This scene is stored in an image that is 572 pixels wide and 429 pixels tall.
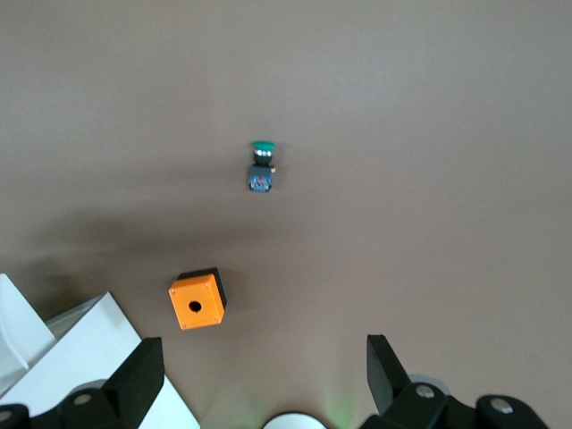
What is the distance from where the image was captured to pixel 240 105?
550 millimetres

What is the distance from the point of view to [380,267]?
2.050 ft

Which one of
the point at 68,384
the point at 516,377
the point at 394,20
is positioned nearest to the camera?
the point at 68,384

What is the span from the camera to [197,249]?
2.031 feet

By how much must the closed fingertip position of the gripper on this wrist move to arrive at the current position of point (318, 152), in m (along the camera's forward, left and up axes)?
(0.405, -0.061, 0.164)

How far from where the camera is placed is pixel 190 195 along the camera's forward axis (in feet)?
1.942

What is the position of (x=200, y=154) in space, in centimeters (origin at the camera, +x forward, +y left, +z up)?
(57.2, 14.5, 10.2)

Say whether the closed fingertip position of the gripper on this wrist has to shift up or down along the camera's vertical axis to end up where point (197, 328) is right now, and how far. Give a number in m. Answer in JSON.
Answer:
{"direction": "down", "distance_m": 0.157}

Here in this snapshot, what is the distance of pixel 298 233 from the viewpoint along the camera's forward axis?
1.998 ft

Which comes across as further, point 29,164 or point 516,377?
point 516,377

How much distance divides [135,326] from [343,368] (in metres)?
0.416

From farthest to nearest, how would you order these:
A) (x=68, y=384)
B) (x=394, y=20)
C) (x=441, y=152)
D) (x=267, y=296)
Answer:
(x=267, y=296) > (x=441, y=152) > (x=394, y=20) > (x=68, y=384)

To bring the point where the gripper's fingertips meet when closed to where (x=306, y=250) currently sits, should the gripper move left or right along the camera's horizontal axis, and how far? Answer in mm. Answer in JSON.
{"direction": "right", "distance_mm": 43}

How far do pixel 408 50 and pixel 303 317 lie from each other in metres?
0.490

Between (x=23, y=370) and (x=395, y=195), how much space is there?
1.946 feet

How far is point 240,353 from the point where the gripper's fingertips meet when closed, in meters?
0.563

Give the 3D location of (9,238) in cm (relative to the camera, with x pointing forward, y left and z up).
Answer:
(61.5, 50.0, -4.0)

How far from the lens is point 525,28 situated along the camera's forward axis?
0.514 metres

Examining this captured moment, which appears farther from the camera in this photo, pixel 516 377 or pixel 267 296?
pixel 516 377

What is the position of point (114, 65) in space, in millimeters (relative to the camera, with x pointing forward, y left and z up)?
(535, 270, 235)

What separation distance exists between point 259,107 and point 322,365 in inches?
19.73

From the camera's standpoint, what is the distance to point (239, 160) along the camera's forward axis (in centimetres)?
57.4

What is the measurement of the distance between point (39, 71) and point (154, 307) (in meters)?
0.440

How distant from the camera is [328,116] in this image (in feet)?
1.816

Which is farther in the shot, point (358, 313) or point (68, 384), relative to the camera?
point (358, 313)

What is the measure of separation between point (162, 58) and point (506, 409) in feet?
1.927

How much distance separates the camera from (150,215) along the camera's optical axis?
23.72 inches
